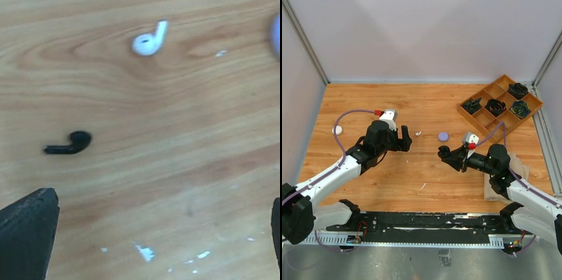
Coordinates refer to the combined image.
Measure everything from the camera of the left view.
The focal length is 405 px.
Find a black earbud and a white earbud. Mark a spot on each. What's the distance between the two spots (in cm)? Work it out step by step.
Black earbud: pixel (78, 140), depth ≈ 27.0 cm
White earbud: pixel (151, 40), depth ≈ 28.9 cm
Gap in the image plane ≈ 8.7 cm
Depth gap = 28.9 - 27.0 = 1.9 cm
Distance = √(gap in the image plane² + depth gap²) = √(8.7² + 1.9²) = 8.9 cm
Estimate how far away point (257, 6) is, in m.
0.33
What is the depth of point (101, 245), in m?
0.27
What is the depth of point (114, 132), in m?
0.28
